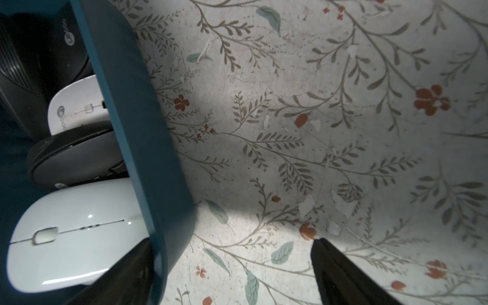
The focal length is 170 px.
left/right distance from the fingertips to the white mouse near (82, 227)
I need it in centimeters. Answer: 10 cm left
